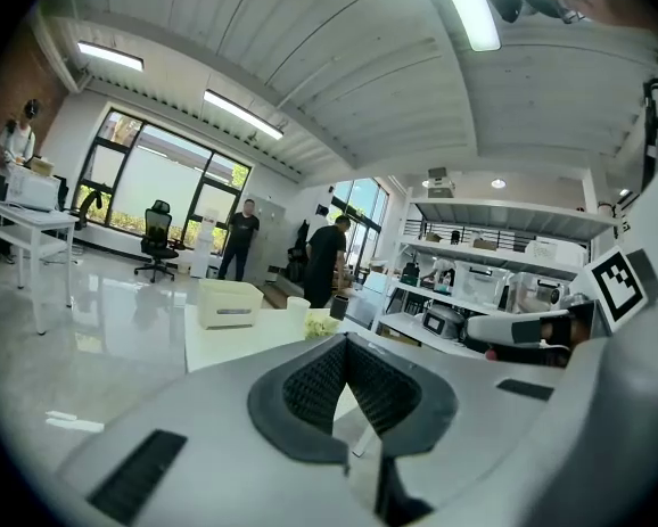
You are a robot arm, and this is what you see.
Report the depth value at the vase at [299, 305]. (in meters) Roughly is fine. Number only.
0.41
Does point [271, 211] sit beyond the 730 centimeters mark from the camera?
no
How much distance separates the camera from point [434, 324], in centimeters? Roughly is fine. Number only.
137
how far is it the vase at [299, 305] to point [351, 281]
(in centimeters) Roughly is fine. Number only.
408
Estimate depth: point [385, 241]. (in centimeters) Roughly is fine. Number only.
662
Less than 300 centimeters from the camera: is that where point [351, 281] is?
no
